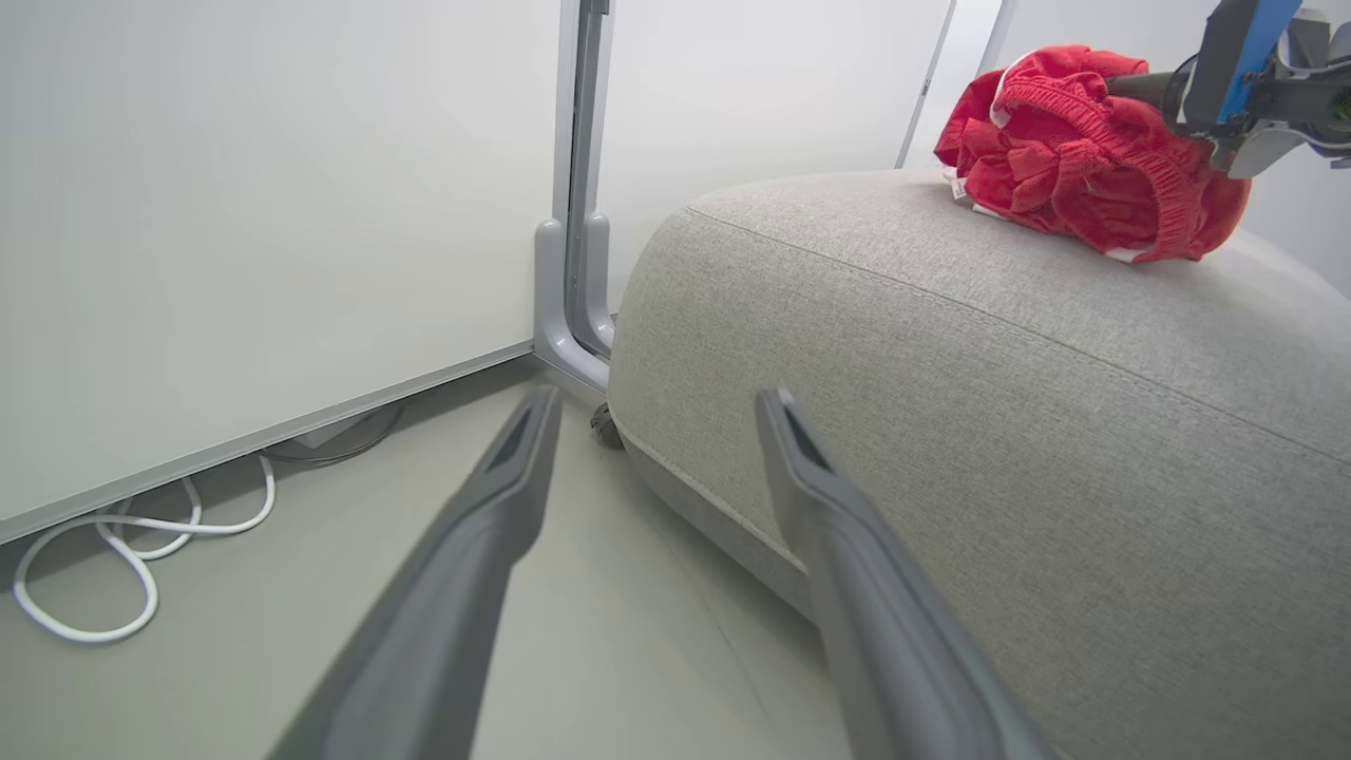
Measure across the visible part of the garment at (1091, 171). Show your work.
Real span ~ 12.4 cm
Edge pixels: (1069, 235), (1132, 58)
Span in the image = sqrt((1132 - 1069)**2 + (235 - 58)**2) = 188 px
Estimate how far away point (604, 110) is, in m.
0.616
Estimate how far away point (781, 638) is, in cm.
45.4
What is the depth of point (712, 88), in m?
0.732
